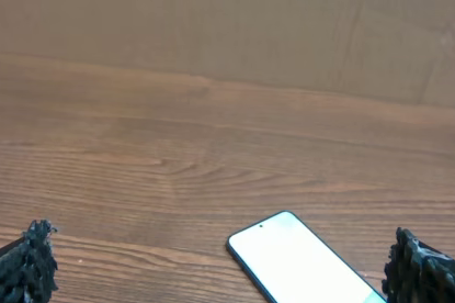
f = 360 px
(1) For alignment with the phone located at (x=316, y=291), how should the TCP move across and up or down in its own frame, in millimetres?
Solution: 70 to the right, then 159 down
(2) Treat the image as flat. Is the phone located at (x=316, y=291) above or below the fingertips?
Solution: below
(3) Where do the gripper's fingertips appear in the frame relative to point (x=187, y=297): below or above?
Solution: above
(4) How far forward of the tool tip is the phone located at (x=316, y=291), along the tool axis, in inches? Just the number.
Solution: 4.6
